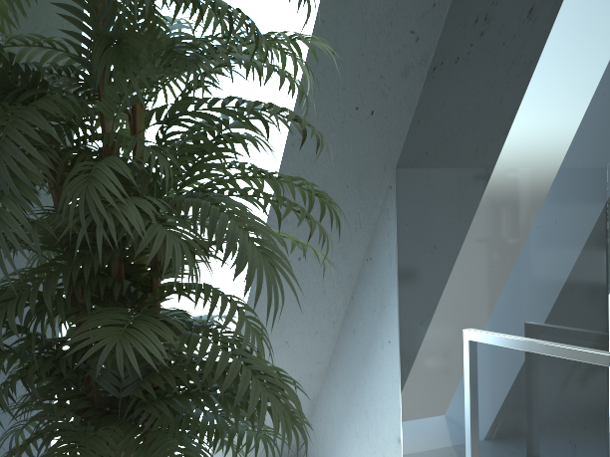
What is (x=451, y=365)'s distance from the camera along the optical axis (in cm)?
284

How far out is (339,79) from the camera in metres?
2.82

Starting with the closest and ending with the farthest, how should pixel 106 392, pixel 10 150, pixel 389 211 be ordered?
pixel 10 150 < pixel 106 392 < pixel 389 211

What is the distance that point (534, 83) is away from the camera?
7.97 feet

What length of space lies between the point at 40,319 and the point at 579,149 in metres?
1.39

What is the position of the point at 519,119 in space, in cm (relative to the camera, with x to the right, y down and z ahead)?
(61, -31, 249)

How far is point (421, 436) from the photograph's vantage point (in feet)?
9.92

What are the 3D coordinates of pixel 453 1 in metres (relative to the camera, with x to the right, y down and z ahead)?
(0.46, -0.70, 2.77)

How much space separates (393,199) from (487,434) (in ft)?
3.00

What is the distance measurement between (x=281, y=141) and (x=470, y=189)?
2.11ft

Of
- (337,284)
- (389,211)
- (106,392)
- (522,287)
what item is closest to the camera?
(106,392)

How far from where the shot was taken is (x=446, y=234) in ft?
9.34

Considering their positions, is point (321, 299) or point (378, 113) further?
point (321, 299)

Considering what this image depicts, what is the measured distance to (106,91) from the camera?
1734 millimetres

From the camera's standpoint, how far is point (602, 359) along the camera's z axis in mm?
2034

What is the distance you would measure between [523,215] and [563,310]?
1.00 feet

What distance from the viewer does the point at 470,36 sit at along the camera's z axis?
8.84 ft

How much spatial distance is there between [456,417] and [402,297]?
0.49 meters

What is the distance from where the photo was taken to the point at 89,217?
1.46 metres

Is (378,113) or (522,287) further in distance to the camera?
(378,113)

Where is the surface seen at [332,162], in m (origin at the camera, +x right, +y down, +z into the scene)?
(0.09, -0.22, 3.02)

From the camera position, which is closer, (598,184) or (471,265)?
(598,184)

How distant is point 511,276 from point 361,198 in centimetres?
78
